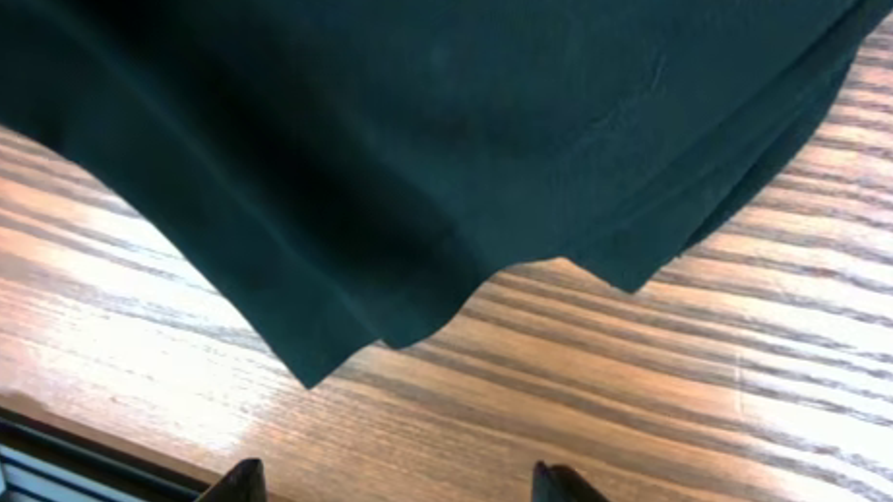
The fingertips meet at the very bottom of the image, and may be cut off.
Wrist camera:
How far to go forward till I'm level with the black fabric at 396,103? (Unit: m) 0.101m
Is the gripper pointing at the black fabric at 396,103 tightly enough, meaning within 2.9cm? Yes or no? No
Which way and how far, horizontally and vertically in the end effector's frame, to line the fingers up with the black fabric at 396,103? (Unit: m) Left by 0.006m, up by 0.039m
